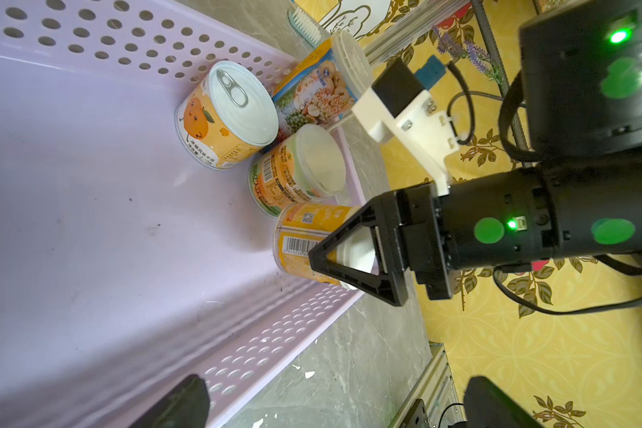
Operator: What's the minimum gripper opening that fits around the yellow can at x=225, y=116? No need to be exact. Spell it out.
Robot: ninety-four millimetres
